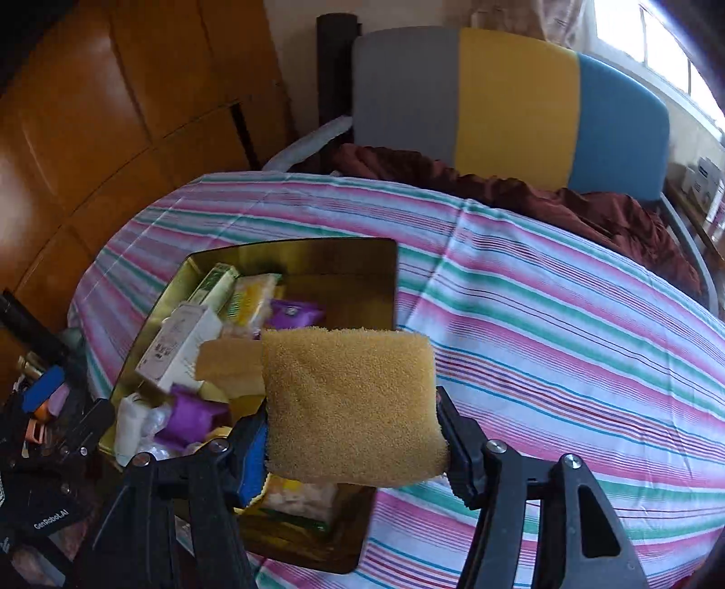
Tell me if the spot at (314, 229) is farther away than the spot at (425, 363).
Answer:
yes
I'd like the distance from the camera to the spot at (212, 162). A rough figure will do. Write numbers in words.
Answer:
eight hundred seventy-six millimetres
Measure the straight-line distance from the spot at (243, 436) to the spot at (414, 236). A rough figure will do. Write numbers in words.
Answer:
three hundred twelve millimetres
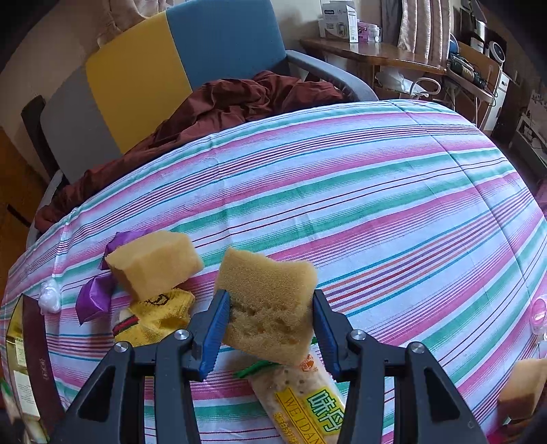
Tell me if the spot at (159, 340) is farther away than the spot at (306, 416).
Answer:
yes
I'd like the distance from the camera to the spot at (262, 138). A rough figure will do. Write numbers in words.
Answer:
two hundred sixty-two millimetres
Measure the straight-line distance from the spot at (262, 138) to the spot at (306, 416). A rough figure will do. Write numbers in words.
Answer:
three hundred millimetres
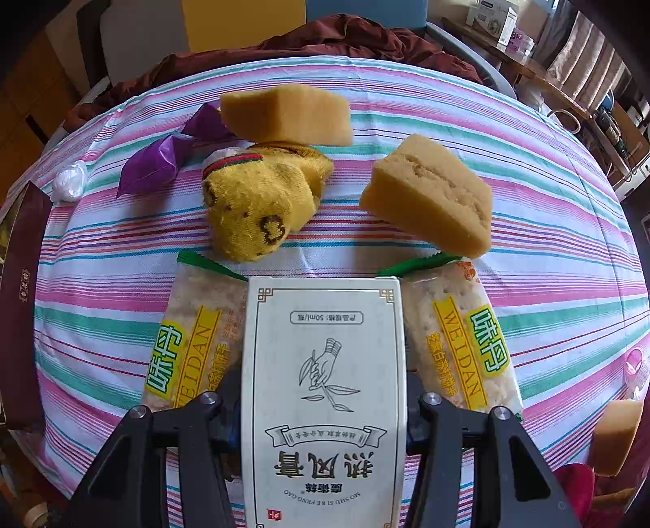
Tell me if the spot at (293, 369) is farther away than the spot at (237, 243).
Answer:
no
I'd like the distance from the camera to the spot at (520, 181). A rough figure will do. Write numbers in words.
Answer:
one hundred sixty-one millimetres
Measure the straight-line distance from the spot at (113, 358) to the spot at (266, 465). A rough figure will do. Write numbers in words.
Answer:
one hundred twenty-six millimetres
